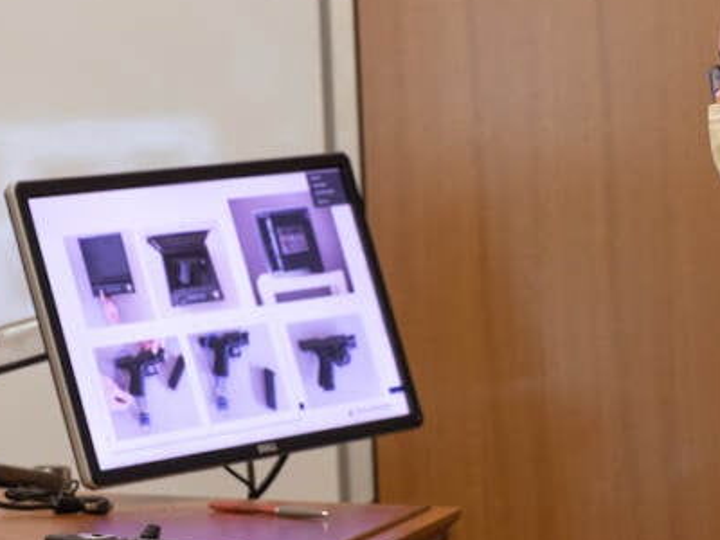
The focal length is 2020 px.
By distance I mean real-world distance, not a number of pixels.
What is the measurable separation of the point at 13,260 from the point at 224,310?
1.10 m

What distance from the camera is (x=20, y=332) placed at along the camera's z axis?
7.68 feet

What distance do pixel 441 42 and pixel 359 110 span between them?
0.16m

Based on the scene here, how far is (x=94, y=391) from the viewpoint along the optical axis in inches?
81.2

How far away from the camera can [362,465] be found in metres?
3.05

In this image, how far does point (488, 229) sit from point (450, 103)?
20 cm

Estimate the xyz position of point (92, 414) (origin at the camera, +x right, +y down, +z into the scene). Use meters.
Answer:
(-0.27, 0.15, 2.05)

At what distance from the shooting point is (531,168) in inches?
119

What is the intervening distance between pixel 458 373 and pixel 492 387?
6 cm

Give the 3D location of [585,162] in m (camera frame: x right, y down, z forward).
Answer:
(0.34, -0.16, 3.01)

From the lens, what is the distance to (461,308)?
3.03 metres

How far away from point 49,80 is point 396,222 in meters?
0.59

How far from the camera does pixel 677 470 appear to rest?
2965 millimetres

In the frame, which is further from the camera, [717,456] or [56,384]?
[717,456]

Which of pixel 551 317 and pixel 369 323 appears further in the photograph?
pixel 551 317

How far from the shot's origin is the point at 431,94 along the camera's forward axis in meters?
3.04

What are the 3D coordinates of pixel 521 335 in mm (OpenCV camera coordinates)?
(242, 98, 3019)

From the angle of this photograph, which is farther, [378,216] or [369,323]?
[378,216]

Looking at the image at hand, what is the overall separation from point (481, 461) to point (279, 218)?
915 millimetres

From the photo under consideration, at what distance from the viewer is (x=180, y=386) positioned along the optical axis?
2115mm

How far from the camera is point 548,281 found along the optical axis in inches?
119
